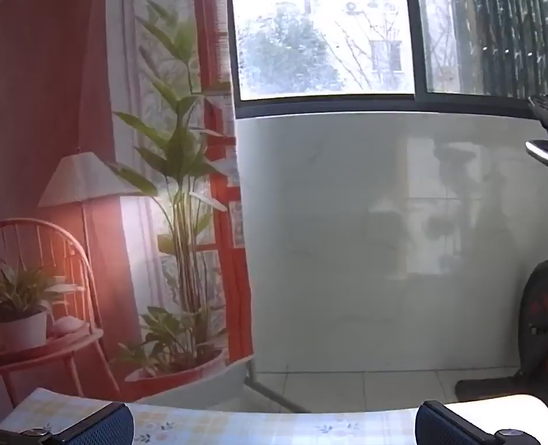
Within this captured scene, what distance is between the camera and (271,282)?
1.581 metres

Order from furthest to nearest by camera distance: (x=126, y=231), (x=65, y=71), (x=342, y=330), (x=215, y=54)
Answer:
1. (x=342, y=330)
2. (x=215, y=54)
3. (x=126, y=231)
4. (x=65, y=71)

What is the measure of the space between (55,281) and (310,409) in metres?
0.948

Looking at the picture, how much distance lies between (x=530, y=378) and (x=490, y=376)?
31.5 centimetres

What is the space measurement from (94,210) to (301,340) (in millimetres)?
933

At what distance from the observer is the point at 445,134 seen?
1.421 m

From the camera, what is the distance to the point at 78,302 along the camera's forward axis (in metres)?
1.060

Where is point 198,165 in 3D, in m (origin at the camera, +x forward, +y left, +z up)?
(1.257, 0.218, 0.170)

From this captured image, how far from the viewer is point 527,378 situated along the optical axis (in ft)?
3.941

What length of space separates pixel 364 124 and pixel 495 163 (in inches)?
19.39

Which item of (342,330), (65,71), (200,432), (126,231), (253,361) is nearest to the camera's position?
(200,432)

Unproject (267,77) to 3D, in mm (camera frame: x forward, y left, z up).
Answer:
(1617, 24, 564)

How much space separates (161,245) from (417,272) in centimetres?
91.2

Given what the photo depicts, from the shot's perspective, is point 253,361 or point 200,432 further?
point 253,361

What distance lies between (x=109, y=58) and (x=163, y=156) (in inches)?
12.71

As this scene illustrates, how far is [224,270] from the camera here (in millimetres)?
1334

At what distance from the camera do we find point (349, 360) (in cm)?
161.6

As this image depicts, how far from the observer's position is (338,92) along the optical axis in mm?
1598

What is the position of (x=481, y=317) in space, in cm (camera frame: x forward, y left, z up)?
(151.9, -80.5, -34.3)

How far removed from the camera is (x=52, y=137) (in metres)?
0.982

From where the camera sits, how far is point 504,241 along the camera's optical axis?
1454mm

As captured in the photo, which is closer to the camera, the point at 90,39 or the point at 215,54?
the point at 90,39
